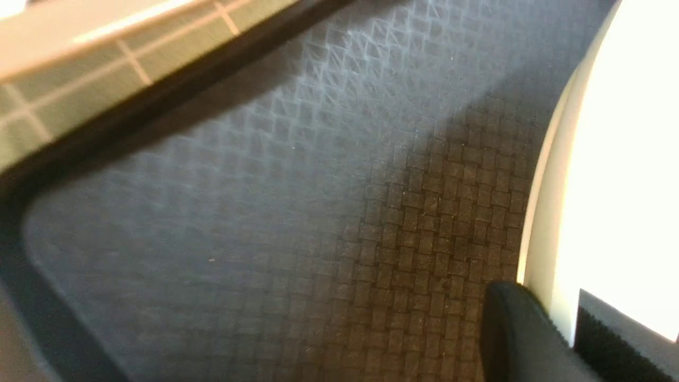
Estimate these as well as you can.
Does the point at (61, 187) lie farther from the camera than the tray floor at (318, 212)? no
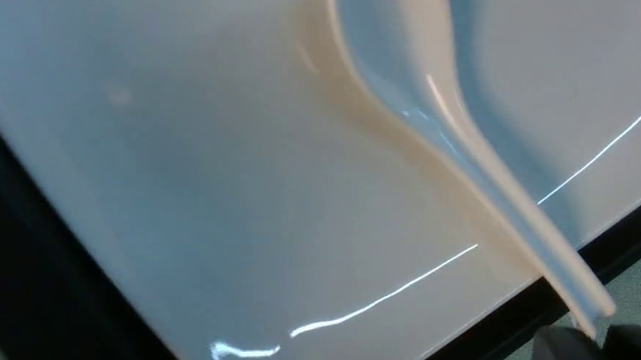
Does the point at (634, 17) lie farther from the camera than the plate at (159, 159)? yes
